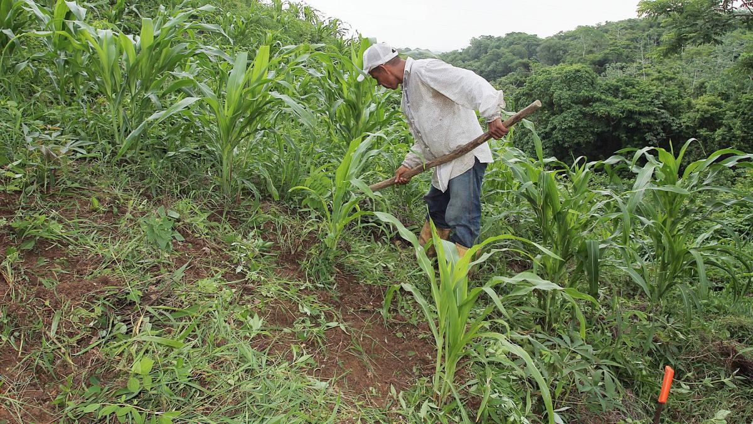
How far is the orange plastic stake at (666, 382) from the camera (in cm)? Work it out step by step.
Opposite edges: (670, 366), (662, 403)
True size ≈ 12.2 cm
Apparent size = √((670 - 662)² + (403 - 366)²) = 38 px
Focal length ≈ 490 px
Distance from the camera = focal length × true size / apparent size = 490 × 12.2 / 38 = 157.3 cm
